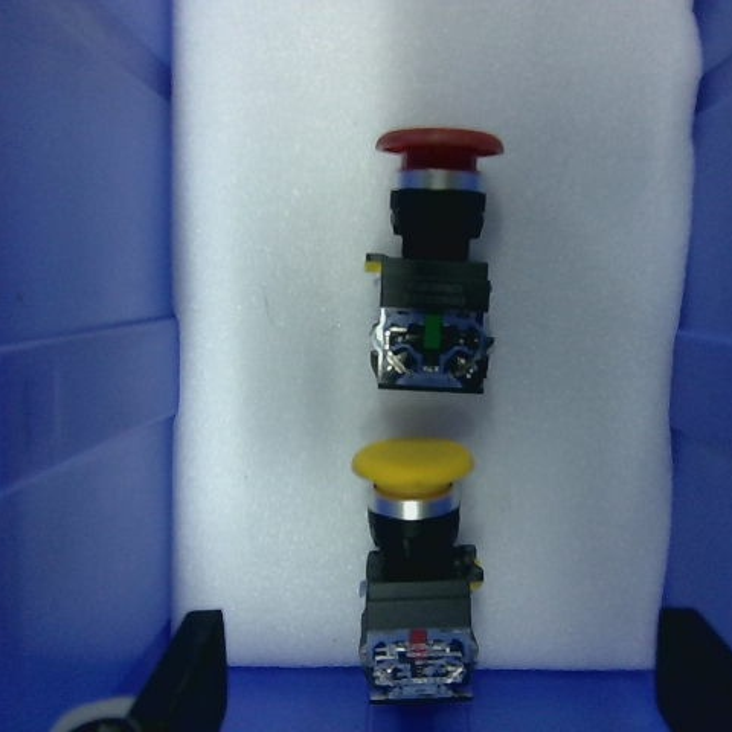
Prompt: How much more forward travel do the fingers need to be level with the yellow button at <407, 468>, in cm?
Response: I'd say 5.9 centimeters.

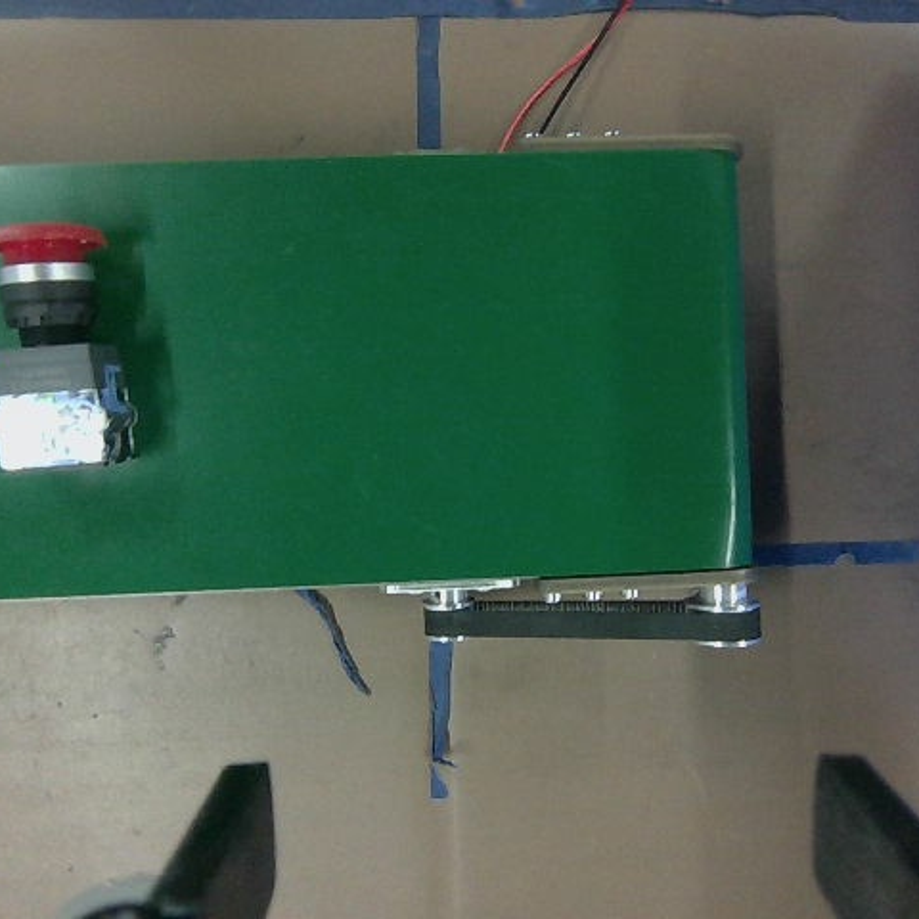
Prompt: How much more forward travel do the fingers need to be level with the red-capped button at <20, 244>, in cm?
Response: I'd say 14.0 centimeters.

